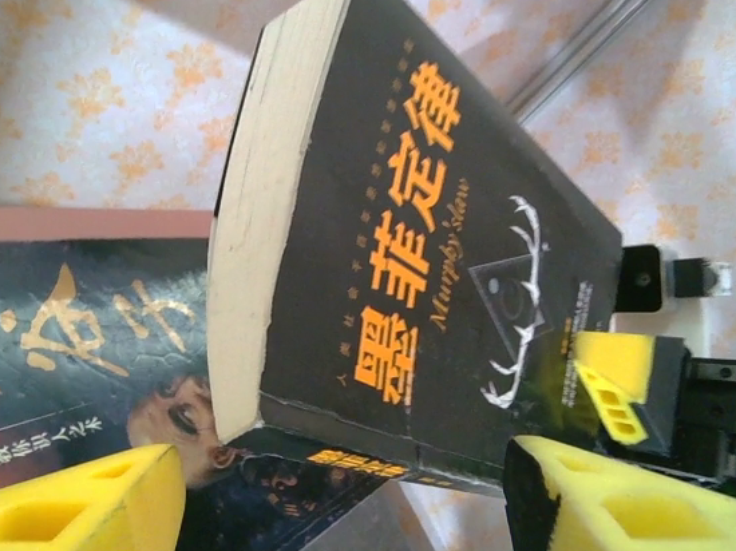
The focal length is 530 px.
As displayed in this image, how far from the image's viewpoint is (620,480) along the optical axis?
0.245 ft

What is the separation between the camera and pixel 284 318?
0.13 meters

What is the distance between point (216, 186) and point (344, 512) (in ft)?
1.59

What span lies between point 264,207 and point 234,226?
0.034 ft

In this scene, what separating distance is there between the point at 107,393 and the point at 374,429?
97mm

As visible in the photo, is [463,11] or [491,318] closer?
[491,318]

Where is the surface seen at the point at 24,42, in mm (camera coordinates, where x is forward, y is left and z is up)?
(383, 263, 179)

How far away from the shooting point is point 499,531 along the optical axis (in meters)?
0.82

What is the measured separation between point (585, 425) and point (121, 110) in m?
0.46

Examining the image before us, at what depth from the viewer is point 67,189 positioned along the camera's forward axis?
51.6 cm

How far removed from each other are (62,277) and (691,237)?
2.365 ft

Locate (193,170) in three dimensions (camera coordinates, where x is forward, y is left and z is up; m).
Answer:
(0.586, 0.199, 0.120)

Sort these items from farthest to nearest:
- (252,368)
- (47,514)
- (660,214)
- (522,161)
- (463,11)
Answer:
1. (660,214)
2. (463,11)
3. (522,161)
4. (252,368)
5. (47,514)

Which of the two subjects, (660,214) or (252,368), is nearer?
(252,368)

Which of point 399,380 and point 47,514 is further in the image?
point 399,380

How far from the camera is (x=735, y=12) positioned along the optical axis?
25.93 inches

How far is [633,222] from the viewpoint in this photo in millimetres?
725

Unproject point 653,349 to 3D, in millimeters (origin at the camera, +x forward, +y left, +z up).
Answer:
(251, -133, -35)

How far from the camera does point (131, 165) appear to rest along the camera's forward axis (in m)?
0.53

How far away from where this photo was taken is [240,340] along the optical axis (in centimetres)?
12.7

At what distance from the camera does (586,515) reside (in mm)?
66

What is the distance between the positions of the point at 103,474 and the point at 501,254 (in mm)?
165

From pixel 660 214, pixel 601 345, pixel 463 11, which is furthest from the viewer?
pixel 660 214
